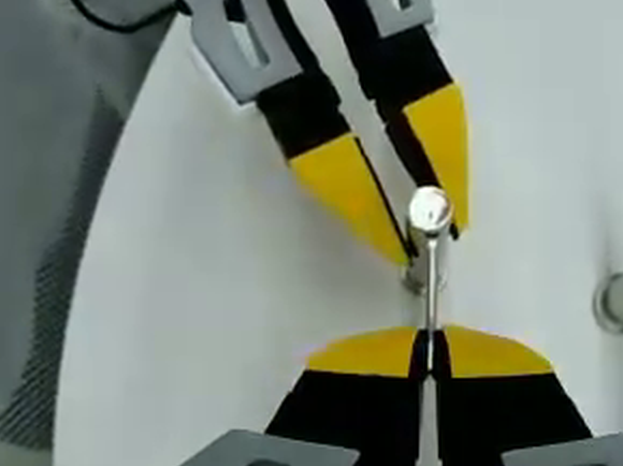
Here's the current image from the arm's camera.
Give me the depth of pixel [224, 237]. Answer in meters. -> 0.204m from the camera.
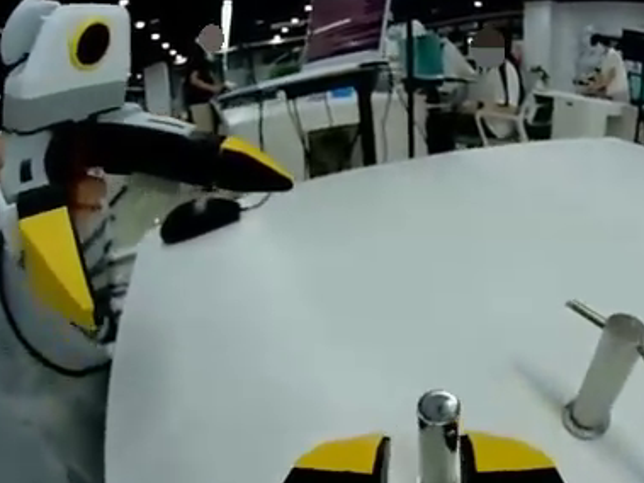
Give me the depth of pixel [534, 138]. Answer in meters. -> 3.096m from the camera.
